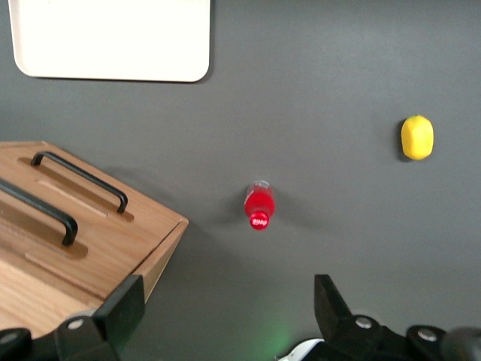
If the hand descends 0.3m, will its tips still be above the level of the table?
Yes.

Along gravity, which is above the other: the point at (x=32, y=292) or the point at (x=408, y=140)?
The point at (x=32, y=292).

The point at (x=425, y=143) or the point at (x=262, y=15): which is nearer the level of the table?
The point at (x=262, y=15).

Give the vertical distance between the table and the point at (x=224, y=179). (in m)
0.000m.

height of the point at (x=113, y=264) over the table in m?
0.259m.

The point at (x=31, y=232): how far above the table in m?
0.281m.

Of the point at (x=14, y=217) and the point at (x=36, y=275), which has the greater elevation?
The point at (x=36, y=275).

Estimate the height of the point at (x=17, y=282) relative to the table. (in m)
0.334m.

